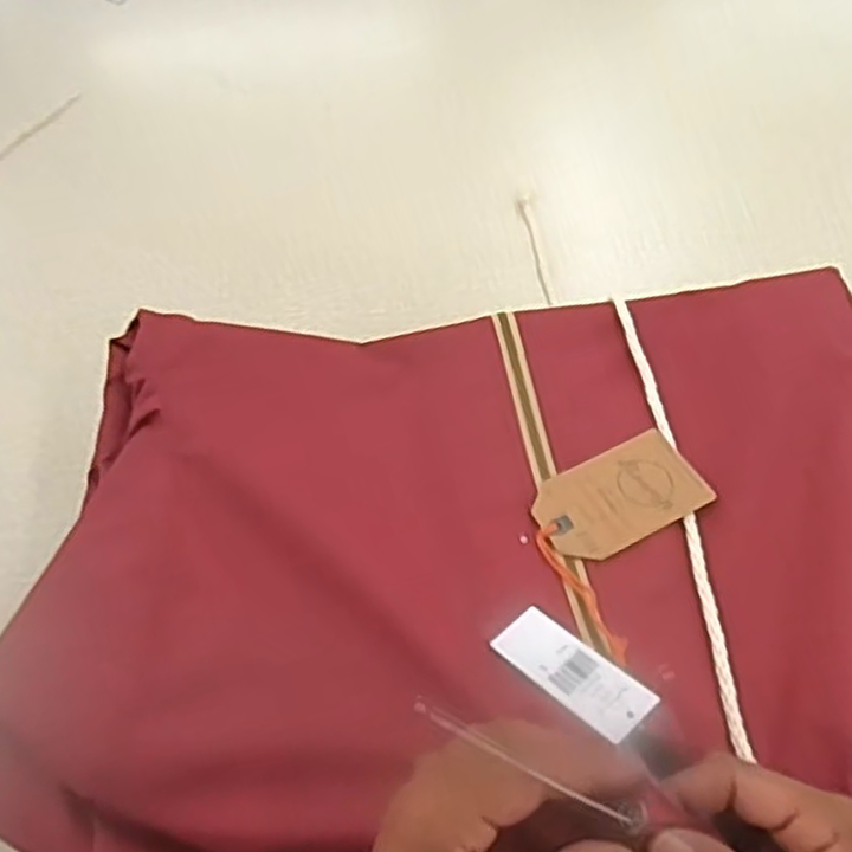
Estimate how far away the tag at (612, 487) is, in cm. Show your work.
Opposite edges: (552, 543), (694, 468)
Physical size ≈ 9.4 cm
Size in pixels = √((694 - 552)² + (543 - 468)²) = 161 px
Focal length ≈ 860 px
Depth = focal length × physical size / size in pixels = 860 × 9.4 / 161 = 50.2 cm
